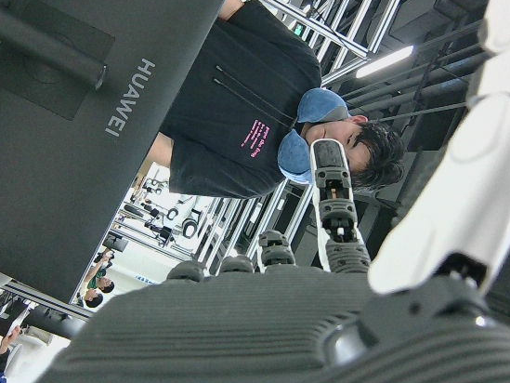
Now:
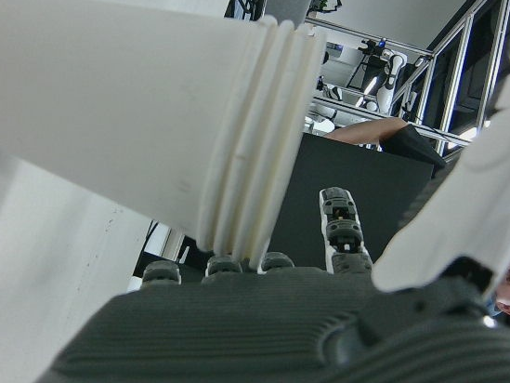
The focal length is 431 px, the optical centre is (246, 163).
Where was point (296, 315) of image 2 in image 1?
on the gripper
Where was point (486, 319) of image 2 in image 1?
on the gripper
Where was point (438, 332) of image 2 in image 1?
on the gripper
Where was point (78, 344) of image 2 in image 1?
on the gripper
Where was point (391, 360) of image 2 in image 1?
on the gripper
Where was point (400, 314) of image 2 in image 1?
on the gripper
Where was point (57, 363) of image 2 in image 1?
on the gripper
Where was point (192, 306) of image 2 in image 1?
on the gripper
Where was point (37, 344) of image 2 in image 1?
out of view
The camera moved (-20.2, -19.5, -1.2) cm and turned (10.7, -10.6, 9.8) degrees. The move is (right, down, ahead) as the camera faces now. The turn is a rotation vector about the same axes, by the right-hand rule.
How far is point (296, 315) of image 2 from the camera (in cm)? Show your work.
Match in image 1: it moves with the camera, so can't triangulate
Estimated depth ≈ 8.3 cm
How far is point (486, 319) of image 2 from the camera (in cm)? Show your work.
Match in image 1: it moves with the camera, so can't triangulate
Estimated depth ≈ 6.9 cm
